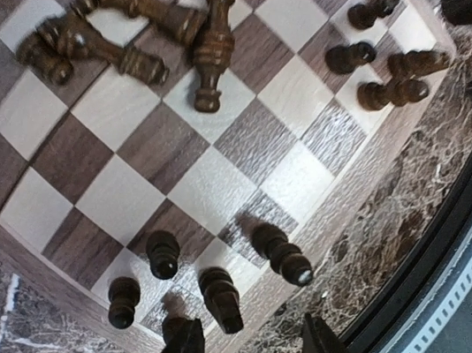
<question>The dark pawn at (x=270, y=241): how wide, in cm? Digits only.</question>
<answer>1.3</answer>
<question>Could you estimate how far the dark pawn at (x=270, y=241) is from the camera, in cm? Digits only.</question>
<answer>13.5</answer>
